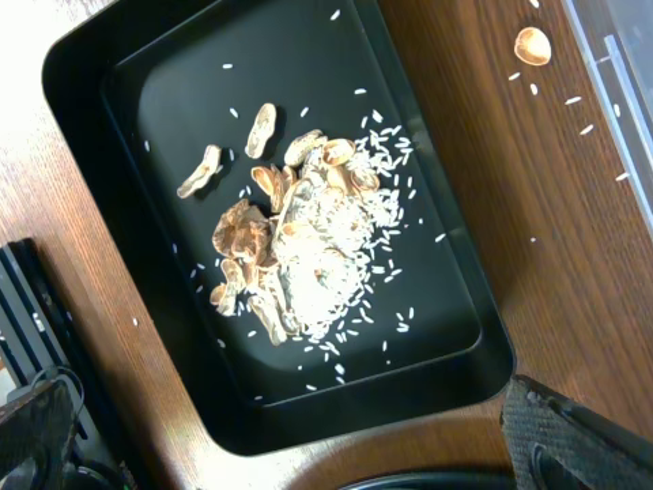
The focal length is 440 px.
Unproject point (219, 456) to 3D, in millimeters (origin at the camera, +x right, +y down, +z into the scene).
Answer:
(-80, 158, 323)

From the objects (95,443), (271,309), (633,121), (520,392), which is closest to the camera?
(520,392)

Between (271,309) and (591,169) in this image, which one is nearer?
(591,169)

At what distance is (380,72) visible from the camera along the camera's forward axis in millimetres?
246

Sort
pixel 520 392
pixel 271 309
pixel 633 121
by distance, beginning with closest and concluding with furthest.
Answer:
pixel 520 392 < pixel 633 121 < pixel 271 309

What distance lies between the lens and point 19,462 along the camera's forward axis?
2.84 inches

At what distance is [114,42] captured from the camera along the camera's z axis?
9.79 inches

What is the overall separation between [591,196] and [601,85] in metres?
0.056

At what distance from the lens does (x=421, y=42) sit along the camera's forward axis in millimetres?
241

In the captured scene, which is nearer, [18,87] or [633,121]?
[633,121]

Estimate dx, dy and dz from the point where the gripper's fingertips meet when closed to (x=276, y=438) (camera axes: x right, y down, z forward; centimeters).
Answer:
(-2.4, 9.0, 18.4)

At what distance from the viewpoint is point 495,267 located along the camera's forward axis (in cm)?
26.1

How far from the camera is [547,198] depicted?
249mm

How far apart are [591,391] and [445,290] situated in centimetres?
10.2

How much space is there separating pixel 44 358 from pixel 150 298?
12.0 centimetres

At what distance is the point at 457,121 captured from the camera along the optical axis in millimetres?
247

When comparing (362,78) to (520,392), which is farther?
(362,78)

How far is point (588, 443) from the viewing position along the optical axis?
0.072 m

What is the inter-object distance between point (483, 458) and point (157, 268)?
0.241m

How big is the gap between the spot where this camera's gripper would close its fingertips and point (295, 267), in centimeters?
17.5

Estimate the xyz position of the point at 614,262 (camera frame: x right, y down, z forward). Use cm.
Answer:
(15.5, 0.9, 25.0)

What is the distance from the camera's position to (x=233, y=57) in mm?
257

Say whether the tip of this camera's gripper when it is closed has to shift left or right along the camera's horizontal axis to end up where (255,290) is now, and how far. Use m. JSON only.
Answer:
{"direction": "left", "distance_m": 0.037}

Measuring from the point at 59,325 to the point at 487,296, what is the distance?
29.2 cm

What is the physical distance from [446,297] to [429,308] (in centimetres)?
1.2

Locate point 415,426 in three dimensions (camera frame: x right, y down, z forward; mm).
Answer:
(57, 118, 291)

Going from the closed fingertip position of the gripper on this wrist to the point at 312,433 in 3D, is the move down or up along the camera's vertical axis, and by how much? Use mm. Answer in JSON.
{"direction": "down", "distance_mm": 83}
